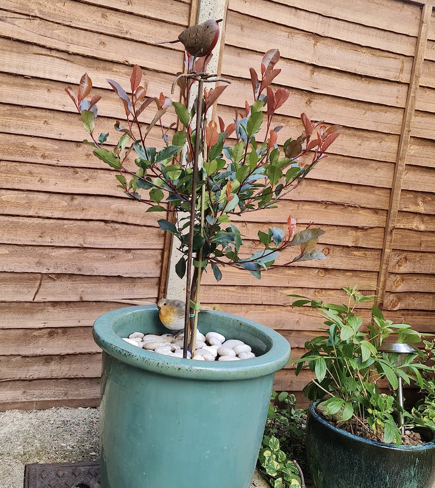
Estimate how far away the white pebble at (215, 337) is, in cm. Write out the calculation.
Edge pixels: (205, 338), (225, 338)
Physical span ≈ 7.5 cm
Span in the image = 225 − 205 = 20 px
Focal length ≈ 460 px
Depth = focal length × physical span / span in the image = 460 × 7.5 / 20 = 172.5 cm
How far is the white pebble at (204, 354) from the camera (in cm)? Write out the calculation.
Edge pixels: (195, 350), (215, 359)
Physical span ≈ 7.6 cm
Span in the image = √((215 − 195)² + (359 − 350)²) = 22 px
Depth = focal length × physical span / span in the image = 460 × 7.6 / 22 = 158.9 cm
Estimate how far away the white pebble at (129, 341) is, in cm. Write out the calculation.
Edge pixels: (122, 338), (138, 346)
Physical span ≈ 6.1 cm
Span in the image = √((138 − 122)² + (346 − 338)²) = 18 px
Depth = focal length × physical span / span in the image = 460 × 6.1 / 18 = 155.9 cm
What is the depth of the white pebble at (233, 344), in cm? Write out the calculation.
Edge pixels: (222, 344), (244, 344)
Physical span ≈ 8.6 cm
Span in the image = 244 − 222 = 22 px
Depth = focal length × physical span / span in the image = 460 × 8.6 / 22 = 179.8 cm
